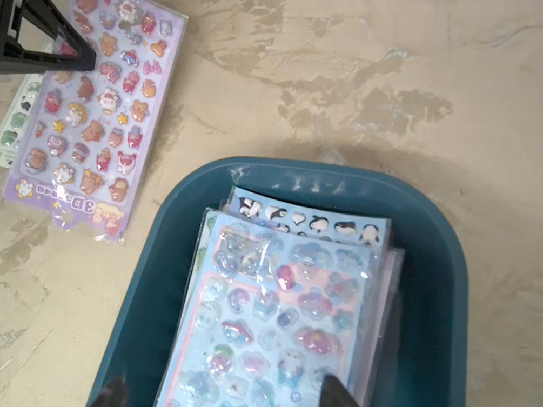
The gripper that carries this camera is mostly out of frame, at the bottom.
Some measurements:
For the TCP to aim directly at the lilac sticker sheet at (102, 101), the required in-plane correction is 101 millimeters left and 19 millimeters up.
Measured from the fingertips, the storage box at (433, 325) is 148 millimeters away.
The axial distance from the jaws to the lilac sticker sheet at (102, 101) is 242 millimeters.
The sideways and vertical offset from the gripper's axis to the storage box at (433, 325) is 111 millimeters right and 54 millimeters down.
